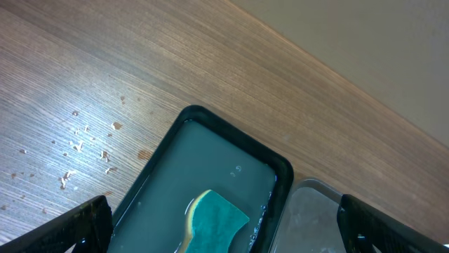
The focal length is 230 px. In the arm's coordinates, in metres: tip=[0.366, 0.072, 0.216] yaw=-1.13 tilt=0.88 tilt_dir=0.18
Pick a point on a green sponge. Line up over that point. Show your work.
Green sponge: at (215, 218)
Where the gripper would land: (171, 213)
Error right in the picture ≈ 0.052 m
Error up in the picture ≈ -0.005 m
Picture right, in the arm's axes = (cos(yaw), sin(yaw)) = (cos(-1.13), sin(-1.13)) = (0.427, -0.904)
Picture up, in the arm's axes = (-sin(yaw), cos(yaw)) = (0.904, 0.427)
Move = error right × picture right + error up × picture up = 0.052 × (0.427, -0.904) + (-0.005) × (0.904, 0.427) = (0.018, -0.049) m
New position = tip + move = (0.366, 0.072) + (0.018, -0.049) = (0.384, 0.023) m
Length of the move = √(0.018² + (-0.049)²) = 0.052 m
Lined up before moving (within 0.02 m)? 0.052 ≥ 0.02, so no
